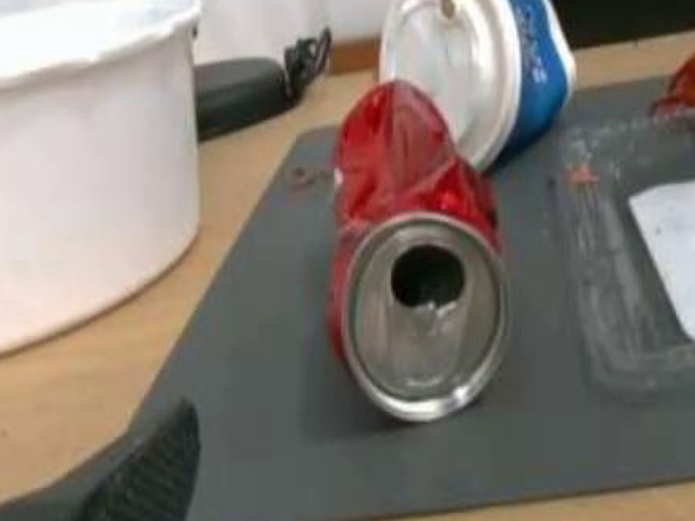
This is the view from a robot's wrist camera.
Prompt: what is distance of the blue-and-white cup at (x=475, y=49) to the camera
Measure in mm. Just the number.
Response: 397

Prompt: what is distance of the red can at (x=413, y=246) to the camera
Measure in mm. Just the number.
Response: 236

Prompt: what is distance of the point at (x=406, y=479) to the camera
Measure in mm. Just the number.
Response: 233

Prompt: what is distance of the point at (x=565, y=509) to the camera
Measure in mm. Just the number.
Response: 209

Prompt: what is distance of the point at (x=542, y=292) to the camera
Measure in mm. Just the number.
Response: 310

